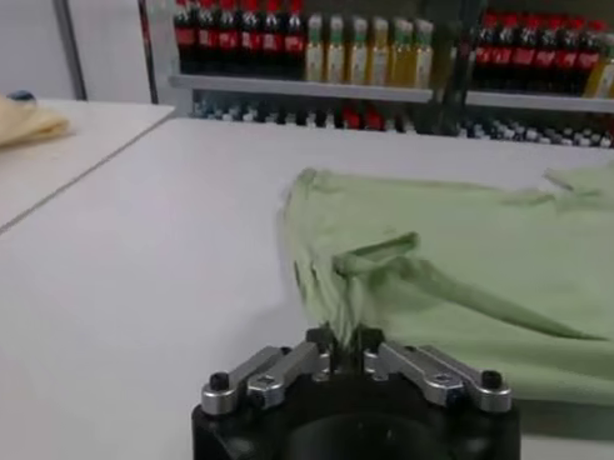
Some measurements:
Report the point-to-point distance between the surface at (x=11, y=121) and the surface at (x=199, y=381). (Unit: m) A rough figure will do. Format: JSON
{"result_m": 0.49}

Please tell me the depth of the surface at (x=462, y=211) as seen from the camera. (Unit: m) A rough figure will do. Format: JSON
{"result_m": 0.41}

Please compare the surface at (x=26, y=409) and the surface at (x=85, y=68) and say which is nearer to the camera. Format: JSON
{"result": "surface at (x=26, y=409)"}

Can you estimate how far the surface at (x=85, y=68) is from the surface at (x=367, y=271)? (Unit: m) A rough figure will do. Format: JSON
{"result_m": 2.23}

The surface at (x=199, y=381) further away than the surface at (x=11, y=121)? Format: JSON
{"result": false}

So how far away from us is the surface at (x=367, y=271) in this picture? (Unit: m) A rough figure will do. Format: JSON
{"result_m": 0.29}

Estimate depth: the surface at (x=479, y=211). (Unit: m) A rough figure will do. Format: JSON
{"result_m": 0.41}

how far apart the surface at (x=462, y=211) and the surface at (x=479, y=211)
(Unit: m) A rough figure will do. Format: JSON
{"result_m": 0.02}

